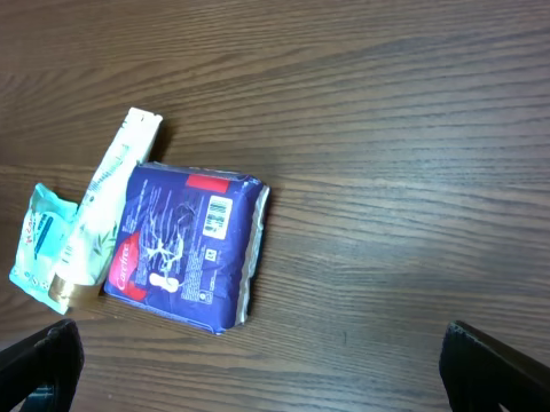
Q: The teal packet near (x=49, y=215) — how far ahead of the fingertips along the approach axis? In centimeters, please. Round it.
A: About 29 centimeters, forward only.
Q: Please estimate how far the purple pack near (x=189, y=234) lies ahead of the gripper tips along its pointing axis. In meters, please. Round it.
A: It's 0.19 meters.
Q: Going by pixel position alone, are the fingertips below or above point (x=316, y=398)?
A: In the photo, the fingertips are above point (x=316, y=398).
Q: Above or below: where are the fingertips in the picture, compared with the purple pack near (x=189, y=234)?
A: The fingertips appear below the purple pack near (x=189, y=234) in the picture.
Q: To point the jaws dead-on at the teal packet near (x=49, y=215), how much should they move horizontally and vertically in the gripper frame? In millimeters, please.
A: To center the teal packet near (x=49, y=215) on the tool axis, the gripper moves 231 millimeters to the left and 108 millimeters down.
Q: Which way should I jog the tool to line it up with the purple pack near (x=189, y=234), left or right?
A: Left, as far as I can tell.
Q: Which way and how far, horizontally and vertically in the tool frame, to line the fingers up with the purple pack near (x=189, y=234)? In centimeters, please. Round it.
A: Move 6 centimeters to the left and 8 centimeters down.
